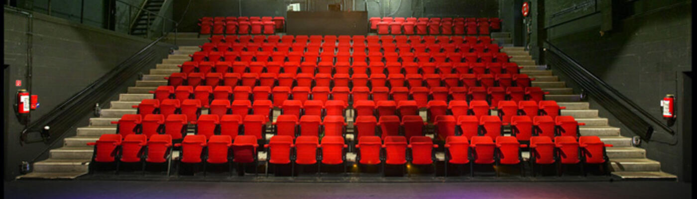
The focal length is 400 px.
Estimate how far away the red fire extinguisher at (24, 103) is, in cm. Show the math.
Opposite edges: (23, 89), (23, 113)
True size ≈ 24.6 cm
Size in the image = 113 - 89 = 24 px
Distance = focal length * true size / size in the image = 400 * 24.6 / 24 = 410.0 cm
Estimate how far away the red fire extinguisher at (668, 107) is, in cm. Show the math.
Opposite edges: (667, 93), (668, 118)
True size ≈ 25.4 cm
Size in the image = sqrt((668 - 667)^2 + (118 - 93)^2) = 25 px
Distance = focal length * true size / size in the image = 400 * 25.4 / 25 = 406.4 cm
